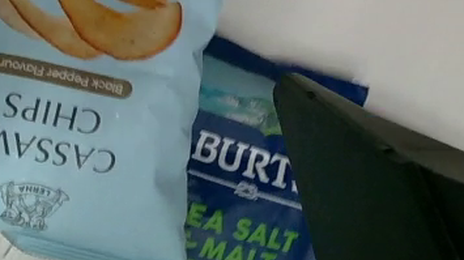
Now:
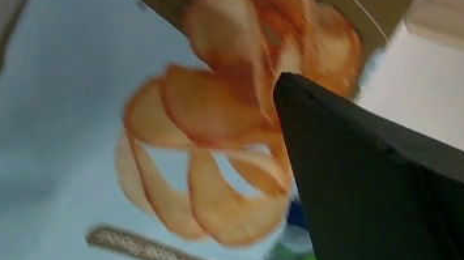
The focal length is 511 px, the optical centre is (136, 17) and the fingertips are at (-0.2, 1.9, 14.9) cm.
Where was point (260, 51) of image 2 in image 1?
out of view
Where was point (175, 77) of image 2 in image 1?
out of view
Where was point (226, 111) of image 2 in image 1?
out of view
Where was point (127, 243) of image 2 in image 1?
[29, 68]
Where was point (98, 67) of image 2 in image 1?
out of view
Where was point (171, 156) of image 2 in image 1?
out of view
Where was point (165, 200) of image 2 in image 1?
[47, 26]
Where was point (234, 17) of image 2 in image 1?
out of view
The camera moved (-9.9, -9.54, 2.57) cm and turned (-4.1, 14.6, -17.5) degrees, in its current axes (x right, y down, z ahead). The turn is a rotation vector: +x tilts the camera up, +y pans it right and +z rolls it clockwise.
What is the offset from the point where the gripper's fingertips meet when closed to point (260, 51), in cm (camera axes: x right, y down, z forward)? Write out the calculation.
In image 1: out of view, so can't triangulate
Estimated depth ≈ 18.0 cm
Right of the camera = (x - centre x) · depth / focal length = (260 - 136) · 18.0 / 511 = 4.4 cm
Down from the camera = (y - centre y) · depth / focal length = (51 - 17) · 18.0 / 511 = 1.2 cm
Offset = (right, down, depth) - fingertips = (4.4, 1.2, 18.0) - (-0.2, 1.9, 14.9) = (4.6, -0.7, 3.1) cm
Between the fingers? no
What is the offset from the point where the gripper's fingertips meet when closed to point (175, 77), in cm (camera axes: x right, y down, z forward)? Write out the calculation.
In image 1: out of view, so can't triangulate
Estimated depth ≈ 16.8 cm
Right of the camera = (x - centre x) · depth / focal length = (175 - 136) · 16.8 / 511 = 1.3 cm
Down from the camera = (y - centre y) · depth / focal length = (77 - 17) · 16.8 / 511 = 2.0 cm
Offset = (right, down, depth) - fingertips = (1.3, 2.0, 16.8) - (-0.2, 1.9, 14.9) = (1.5, 0.1, 1.9) cm
Between the fingers? maybe
